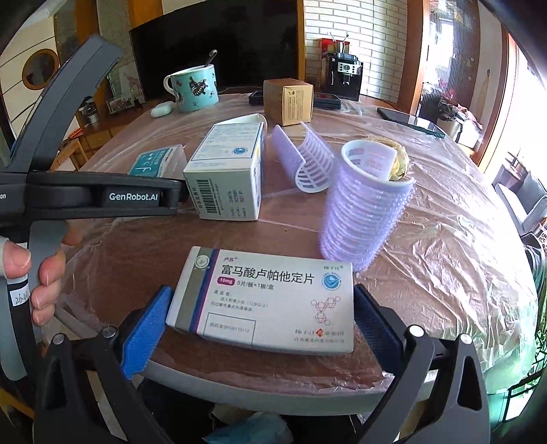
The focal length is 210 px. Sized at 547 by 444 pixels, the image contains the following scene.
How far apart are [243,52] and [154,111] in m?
1.145

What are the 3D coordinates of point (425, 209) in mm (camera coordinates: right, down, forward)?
(150, -19, 151)

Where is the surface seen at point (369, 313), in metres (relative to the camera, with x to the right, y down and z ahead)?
(0.049, 0.039, 0.083)

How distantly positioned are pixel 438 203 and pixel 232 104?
347mm

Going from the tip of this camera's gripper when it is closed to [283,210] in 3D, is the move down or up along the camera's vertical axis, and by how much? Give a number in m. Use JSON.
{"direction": "up", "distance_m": 0.051}

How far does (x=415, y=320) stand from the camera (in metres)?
0.097

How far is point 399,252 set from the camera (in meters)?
0.128

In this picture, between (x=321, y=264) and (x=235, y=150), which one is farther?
(x=235, y=150)

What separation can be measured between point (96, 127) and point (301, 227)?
244.7 cm

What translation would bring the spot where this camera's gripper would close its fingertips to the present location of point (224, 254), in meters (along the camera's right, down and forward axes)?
(-0.022, -0.023, -0.013)

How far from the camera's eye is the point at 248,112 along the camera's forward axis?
291mm

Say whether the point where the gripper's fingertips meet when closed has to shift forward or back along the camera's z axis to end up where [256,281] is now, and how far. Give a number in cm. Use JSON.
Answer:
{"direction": "back", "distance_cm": 2.4}

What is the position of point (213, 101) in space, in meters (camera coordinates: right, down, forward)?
(-0.092, -0.241, 0.333)

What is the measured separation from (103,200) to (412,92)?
180.0cm

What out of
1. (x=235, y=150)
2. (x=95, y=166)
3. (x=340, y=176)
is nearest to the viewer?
(x=340, y=176)

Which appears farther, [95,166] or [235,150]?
[95,166]

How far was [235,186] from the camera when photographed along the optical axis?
0.419ft

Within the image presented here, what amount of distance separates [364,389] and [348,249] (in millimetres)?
82

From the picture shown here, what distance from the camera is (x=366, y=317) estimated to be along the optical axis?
86 mm

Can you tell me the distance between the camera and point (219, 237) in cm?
14.5

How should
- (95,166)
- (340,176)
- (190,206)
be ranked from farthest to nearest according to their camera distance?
(95,166) → (190,206) → (340,176)

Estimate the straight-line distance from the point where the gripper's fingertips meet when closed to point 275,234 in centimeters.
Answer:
3.8

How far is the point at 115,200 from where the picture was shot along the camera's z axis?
0.271 feet

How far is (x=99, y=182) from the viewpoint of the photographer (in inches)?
2.80

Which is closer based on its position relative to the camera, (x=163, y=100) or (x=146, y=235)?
(x=146, y=235)

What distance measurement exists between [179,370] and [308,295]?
0.083 metres

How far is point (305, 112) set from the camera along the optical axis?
0.817 ft
